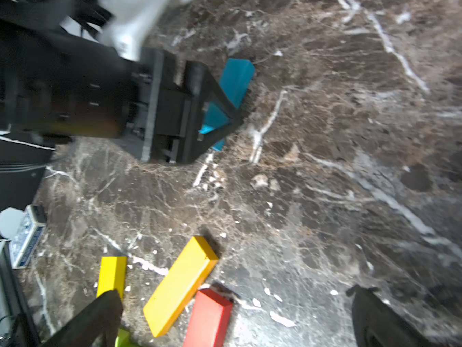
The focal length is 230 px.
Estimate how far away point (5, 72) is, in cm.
10.4
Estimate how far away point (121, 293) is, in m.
0.27
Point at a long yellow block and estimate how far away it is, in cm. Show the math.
Location: (181, 286)
Endpoints: (150, 328), (208, 244)
Size in the image = √((208 - 150)² + (328 - 244)²) = 102 px
True size ≈ 9.4 cm
Distance = focal length × true size / size in the image = 230 × 9.4 / 102 = 21.2 cm
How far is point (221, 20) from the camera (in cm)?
29.1
